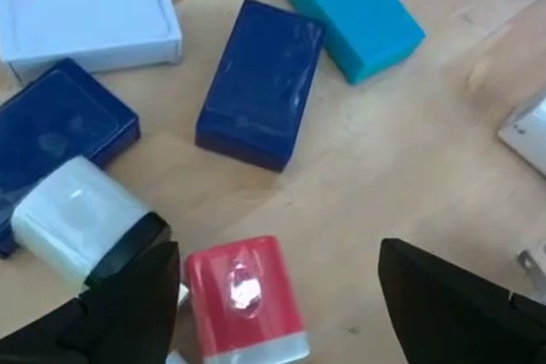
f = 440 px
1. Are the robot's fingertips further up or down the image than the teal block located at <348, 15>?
down
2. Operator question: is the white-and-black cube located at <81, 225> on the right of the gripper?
no
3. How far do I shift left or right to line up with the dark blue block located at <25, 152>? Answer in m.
left 0.080 m
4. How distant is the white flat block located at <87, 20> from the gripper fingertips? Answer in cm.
approx. 11.4 cm
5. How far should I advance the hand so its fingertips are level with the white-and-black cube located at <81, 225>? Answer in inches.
approx. 0.4 in
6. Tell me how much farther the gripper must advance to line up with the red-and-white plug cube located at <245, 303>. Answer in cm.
approx. 0.6 cm
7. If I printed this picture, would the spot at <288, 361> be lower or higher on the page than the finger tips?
lower
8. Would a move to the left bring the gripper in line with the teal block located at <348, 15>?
no
